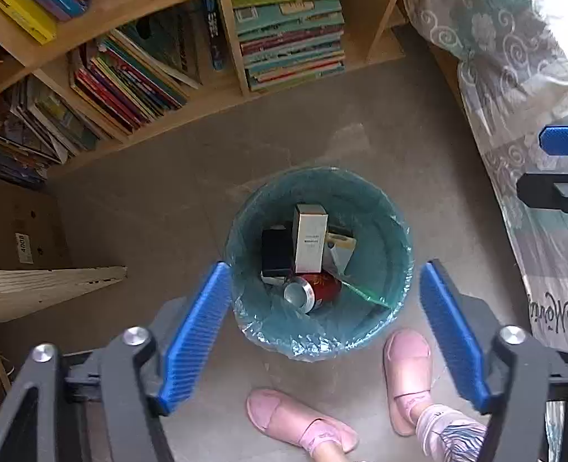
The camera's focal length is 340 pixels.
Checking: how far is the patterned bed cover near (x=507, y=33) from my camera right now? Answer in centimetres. The camera sees the patterned bed cover near (x=507, y=33) at a depth of 36.7 centimetres.
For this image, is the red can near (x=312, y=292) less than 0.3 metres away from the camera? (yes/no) No
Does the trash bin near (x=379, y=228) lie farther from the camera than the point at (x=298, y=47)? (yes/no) No
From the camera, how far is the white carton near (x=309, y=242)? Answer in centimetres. The z-distance from the camera to the white carton near (x=309, y=242) is 56.3 centimetres.
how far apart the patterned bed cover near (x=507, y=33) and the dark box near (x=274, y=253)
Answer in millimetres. The distance of the patterned bed cover near (x=507, y=33) from the dark box near (x=274, y=253) is about 524 millimetres.
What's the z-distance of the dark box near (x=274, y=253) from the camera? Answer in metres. The camera is separated from the dark box near (x=274, y=253) by 0.590 metres.
